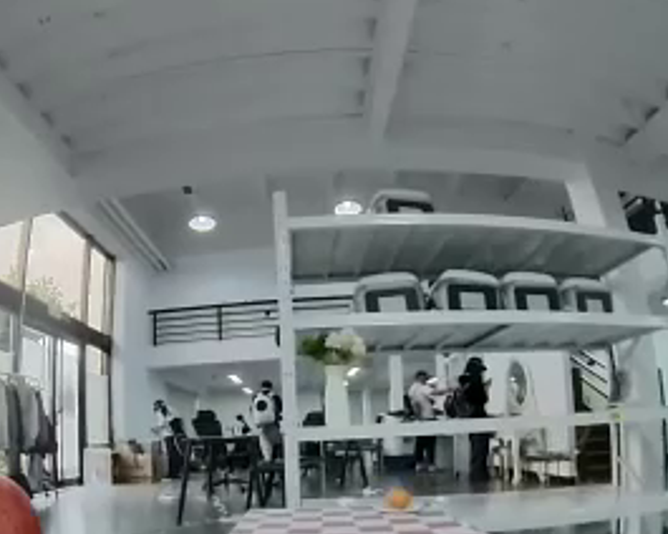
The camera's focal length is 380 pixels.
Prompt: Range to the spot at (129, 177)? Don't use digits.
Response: Two hundred thirty-five centimetres.

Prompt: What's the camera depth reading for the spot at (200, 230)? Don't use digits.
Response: Six hundred ninety-two centimetres.

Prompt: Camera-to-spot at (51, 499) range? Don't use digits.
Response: Three hundred three centimetres.

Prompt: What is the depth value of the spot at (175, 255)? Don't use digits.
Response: Seven hundred thirty centimetres.

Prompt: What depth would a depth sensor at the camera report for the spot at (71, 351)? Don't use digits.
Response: Four hundred eighty-eight centimetres.

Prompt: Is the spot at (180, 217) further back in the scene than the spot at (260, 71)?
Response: Yes.

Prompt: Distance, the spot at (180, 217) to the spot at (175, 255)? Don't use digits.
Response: One hundred thirteen centimetres.

